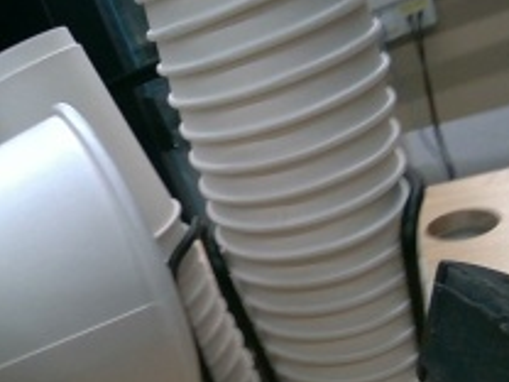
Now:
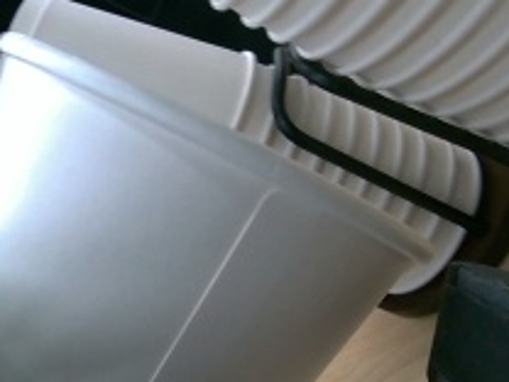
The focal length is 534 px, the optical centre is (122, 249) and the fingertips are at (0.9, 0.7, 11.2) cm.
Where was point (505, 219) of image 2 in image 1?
out of view
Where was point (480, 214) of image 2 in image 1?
out of view
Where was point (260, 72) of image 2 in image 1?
[178, 223]
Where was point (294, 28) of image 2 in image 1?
[230, 221]
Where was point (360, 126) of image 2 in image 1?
[212, 312]
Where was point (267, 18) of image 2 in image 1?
[219, 201]
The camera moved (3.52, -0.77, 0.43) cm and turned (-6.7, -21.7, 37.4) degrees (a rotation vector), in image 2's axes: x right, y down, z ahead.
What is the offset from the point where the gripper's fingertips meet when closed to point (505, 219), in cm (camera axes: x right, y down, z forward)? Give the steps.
Match in image 1: out of view, so can't triangulate
Depth by eye ≈ 24.0 cm
Right of the camera ≈ 17.4 cm
Down from the camera ≈ -1.4 cm
Offset = (right, down, depth) - fingertips = (17.4, -1.4, 24.0) - (0.9, 0.7, 11.2) = (16.5, -2.1, 12.8) cm
Would closing now pinch that exact spot? no
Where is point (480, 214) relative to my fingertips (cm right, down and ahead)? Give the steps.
Match in image 1: out of view, so can't triangulate
Depth by eye ≈ 24.7 cm
Right of the camera ≈ 16.8 cm
Down from the camera ≈ -1.7 cm
Offset = (right, down, depth) - fingertips = (16.8, -1.7, 24.7) - (0.9, 0.7, 11.2) = (15.9, -2.4, 13.5) cm
Would closing now pinch that exact spot? no
